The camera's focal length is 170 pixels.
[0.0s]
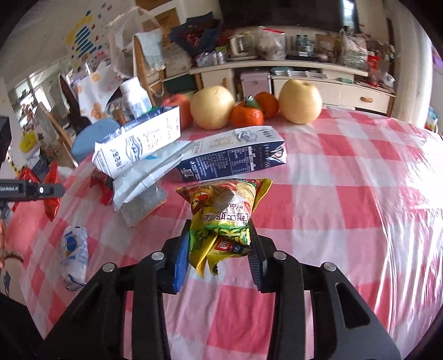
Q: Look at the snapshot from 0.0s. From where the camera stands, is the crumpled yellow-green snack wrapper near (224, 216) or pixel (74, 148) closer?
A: crumpled yellow-green snack wrapper near (224, 216)
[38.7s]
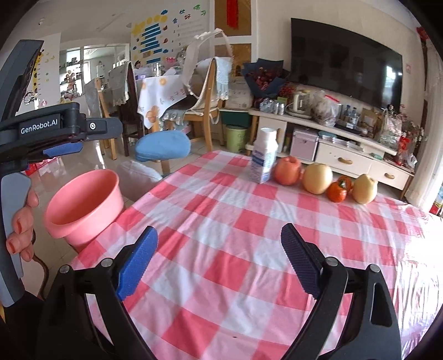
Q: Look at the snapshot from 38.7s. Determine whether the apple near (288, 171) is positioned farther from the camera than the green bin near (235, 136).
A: No.
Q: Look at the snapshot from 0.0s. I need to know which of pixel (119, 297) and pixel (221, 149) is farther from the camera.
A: pixel (221, 149)
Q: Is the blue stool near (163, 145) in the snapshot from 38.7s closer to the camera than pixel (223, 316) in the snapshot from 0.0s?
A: No.
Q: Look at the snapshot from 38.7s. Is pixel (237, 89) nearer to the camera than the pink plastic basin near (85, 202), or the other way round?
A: pink plastic basin near (85, 202)
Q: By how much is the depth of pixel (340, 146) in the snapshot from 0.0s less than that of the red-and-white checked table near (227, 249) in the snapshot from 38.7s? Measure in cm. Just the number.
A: 5.4
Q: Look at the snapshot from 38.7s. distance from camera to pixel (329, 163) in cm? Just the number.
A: 122.3
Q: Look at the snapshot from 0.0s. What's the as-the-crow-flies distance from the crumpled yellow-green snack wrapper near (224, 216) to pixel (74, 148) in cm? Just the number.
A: 79.5
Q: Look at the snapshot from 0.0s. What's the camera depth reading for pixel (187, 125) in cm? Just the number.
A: 31.6
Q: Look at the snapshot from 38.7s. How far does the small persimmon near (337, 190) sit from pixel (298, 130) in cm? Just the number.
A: 107.1
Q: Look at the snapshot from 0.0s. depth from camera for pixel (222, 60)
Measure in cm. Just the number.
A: 102.3
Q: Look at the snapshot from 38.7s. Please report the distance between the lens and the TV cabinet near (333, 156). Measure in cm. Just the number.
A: 118.0
